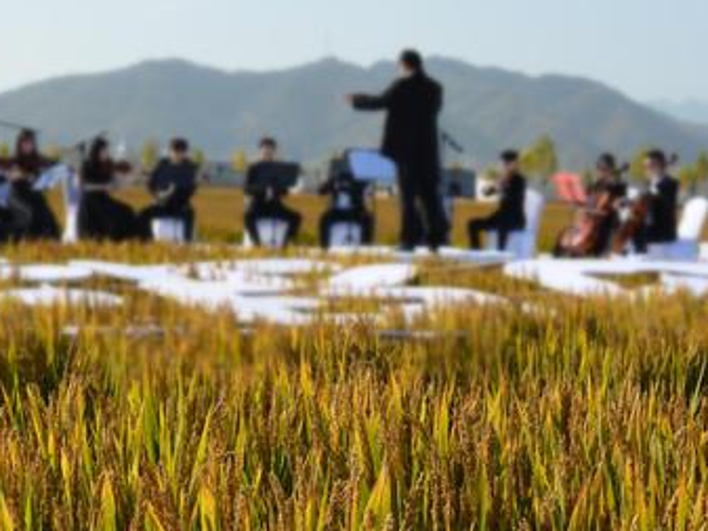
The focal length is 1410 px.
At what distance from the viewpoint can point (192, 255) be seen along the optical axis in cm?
974

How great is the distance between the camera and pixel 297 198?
58.8 m

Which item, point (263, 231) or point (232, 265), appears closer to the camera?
point (232, 265)

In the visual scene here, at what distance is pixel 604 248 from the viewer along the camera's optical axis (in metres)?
13.4

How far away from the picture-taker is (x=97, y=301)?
502 cm

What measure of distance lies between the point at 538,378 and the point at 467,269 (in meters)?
5.65

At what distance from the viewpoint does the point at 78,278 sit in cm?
707

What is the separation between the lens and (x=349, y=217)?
48.7 ft

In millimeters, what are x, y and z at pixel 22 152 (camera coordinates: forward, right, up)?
(13612, -3238, 1106)

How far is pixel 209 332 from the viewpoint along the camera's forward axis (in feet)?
13.5

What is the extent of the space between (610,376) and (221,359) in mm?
1010

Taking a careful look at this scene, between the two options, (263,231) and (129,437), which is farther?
(263,231)

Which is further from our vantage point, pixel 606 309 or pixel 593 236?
pixel 593 236

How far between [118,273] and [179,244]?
3.98m

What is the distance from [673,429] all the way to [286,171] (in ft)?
38.9

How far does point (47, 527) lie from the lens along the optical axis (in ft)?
5.35

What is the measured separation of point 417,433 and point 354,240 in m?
13.0

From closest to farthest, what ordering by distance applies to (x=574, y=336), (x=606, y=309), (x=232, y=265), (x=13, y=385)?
(x=13, y=385) < (x=574, y=336) < (x=606, y=309) < (x=232, y=265)

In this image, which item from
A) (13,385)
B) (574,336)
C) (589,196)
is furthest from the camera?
(589,196)

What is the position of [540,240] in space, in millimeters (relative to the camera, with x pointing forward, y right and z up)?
(23139, 3053, 414)

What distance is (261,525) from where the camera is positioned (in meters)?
1.58

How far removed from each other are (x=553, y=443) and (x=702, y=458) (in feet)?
0.76

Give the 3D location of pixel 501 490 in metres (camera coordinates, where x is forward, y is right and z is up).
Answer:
(1.87, 0.19, -0.30)
